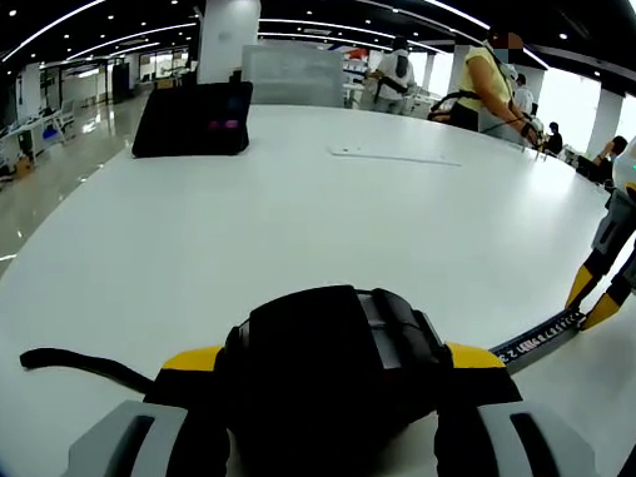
The estimated distance from the case near (323,373) to the stretched blade near (536,341) is 18.3 cm.
In terms of distance to the camera, between the case near (323,373) and the stretched blade near (536,341) the larger belongs to the stretched blade.
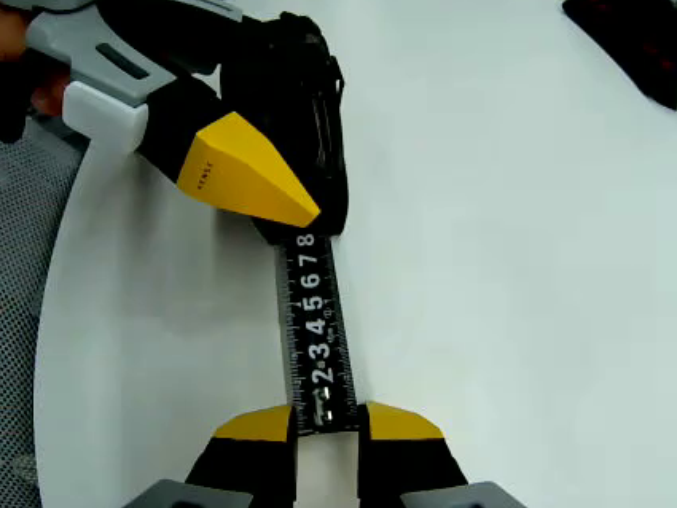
The estimated distance from the case near (295,104) to the point at (313,357) is 9.1 cm.
In terms of distance to the camera, between the point at (543,177) and the case near (295,104) the larger belongs to the point at (543,177).
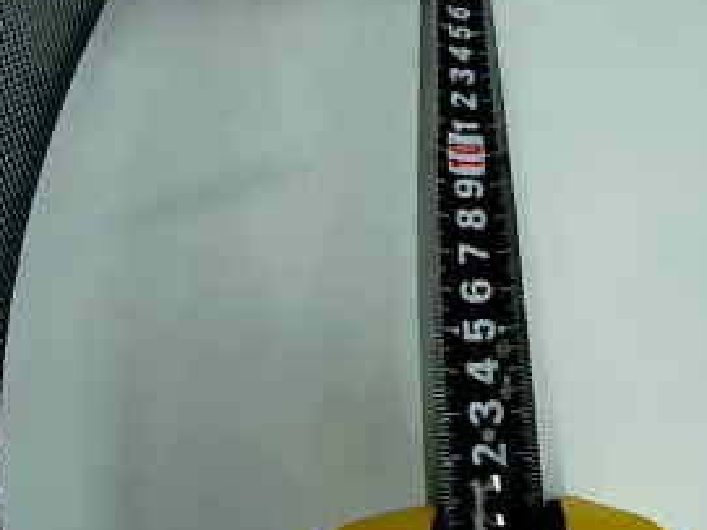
The estimated distance from the point at (692,387) to the blade near (470,197) is 7.5 cm.
In terms of distance to the camera, between the point at (116,113) and the point at (230,361) the larger belongs to the point at (116,113).
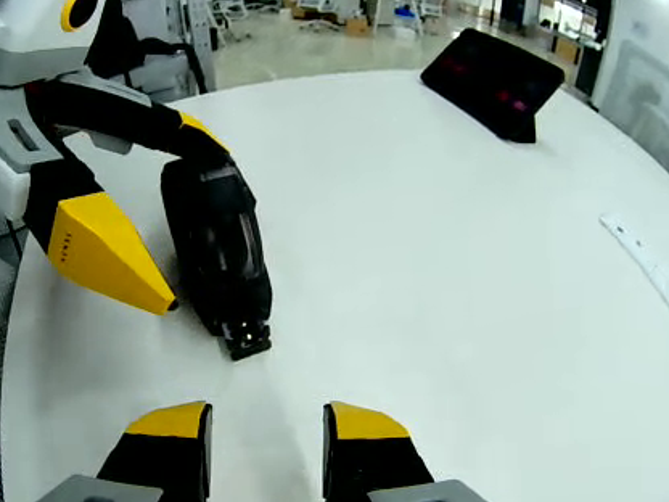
The estimated distance from the point at (217,406) to the tape measure near (217,248) is 8.4 cm.
In terms of distance to the camera, between the point at (65,267) and the point at (217,406) the larger belongs to the point at (217,406).
